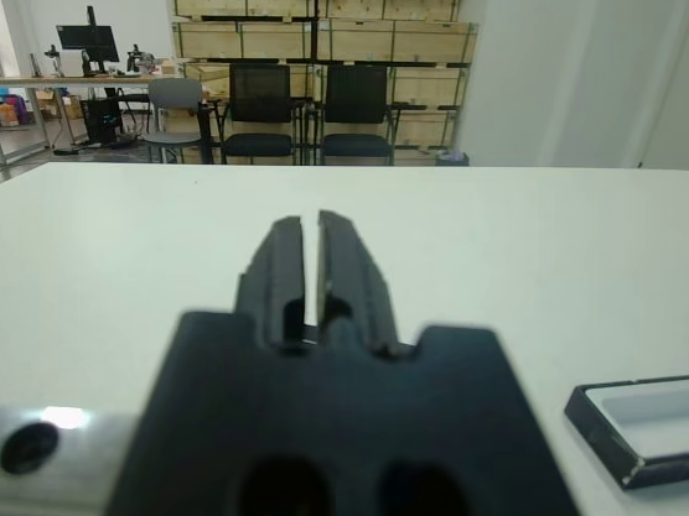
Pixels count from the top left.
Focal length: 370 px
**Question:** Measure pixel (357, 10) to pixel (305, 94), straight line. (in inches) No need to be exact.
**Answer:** Best guess: 30 in.

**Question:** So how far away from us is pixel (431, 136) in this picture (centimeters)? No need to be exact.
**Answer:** Its depth is about 314 cm.

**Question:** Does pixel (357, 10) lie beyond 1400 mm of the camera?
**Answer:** yes

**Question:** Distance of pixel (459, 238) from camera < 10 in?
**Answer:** no

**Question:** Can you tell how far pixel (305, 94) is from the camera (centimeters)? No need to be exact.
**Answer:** It's roughly 295 cm from the lens.

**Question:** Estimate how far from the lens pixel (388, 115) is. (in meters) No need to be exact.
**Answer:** I'd say 2.97 m.

